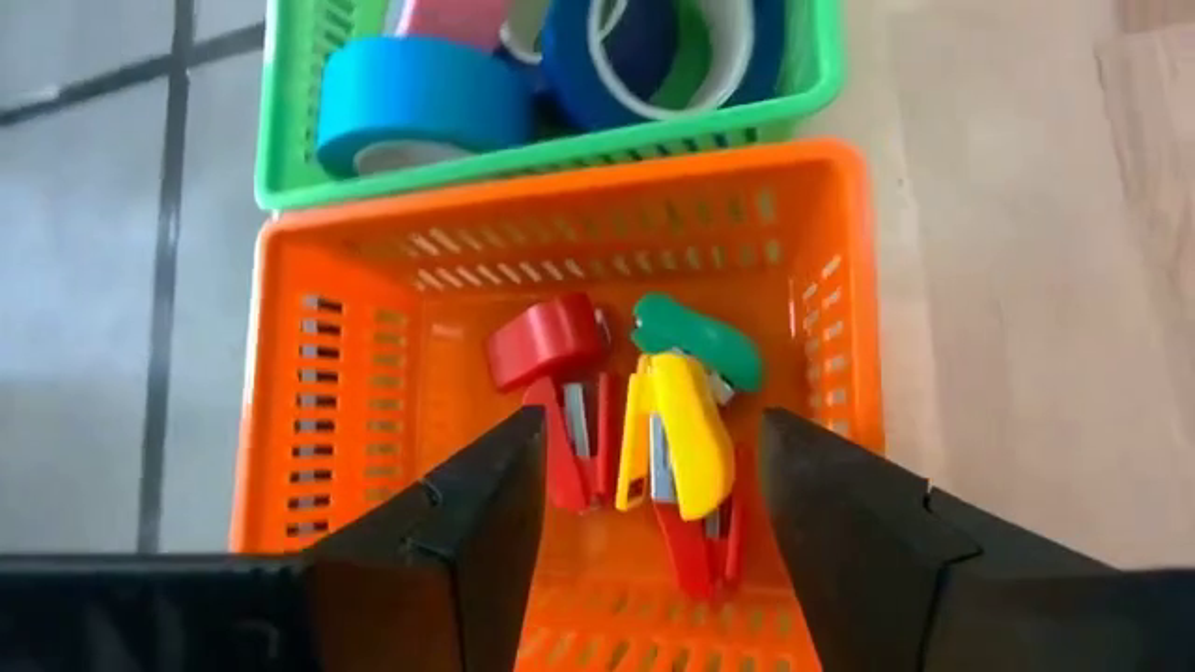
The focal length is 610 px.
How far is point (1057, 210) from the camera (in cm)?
15.2
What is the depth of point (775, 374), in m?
0.167
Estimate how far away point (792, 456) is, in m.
0.091
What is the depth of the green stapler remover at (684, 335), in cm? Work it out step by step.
Real size ≈ 3.7 cm
Edges: (635, 315), (763, 368)
Apparent size = √((763 − 635)² + (368 − 315)²) = 139 px
Distance from the camera = focal length × real size / apparent size = 610 × 3.7 / 139 = 16.2 cm
